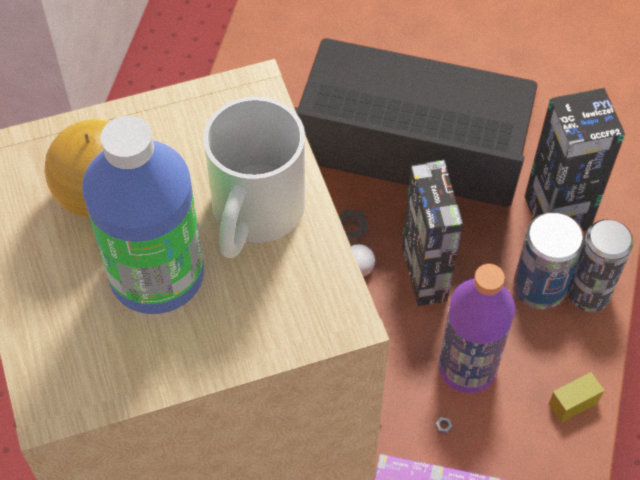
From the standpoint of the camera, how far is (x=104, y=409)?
2.664 ft

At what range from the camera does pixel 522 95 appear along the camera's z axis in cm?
164.7

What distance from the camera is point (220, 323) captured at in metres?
0.85

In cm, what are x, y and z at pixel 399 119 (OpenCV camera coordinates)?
(10.5, -15.9, 162.5)

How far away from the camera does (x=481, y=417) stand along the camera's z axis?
55.80 inches

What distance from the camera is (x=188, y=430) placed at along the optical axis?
0.86m

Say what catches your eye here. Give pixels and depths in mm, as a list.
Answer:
- can (547,260): 1391 mm
- box (431,232): 1348 mm

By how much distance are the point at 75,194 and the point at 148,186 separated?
11.9 centimetres

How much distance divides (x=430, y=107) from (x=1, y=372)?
1.16m

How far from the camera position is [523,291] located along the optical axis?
1.47 metres

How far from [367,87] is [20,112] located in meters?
1.16

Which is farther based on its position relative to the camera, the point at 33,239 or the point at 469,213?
the point at 469,213

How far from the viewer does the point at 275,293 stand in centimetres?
85.9

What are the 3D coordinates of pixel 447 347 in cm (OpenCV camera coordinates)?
(14.3, 12.1, 137.9)

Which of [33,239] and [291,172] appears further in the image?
[33,239]

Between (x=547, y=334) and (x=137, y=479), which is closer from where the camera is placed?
(x=137, y=479)

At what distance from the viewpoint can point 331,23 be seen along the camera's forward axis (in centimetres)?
172.8

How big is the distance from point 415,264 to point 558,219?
176mm
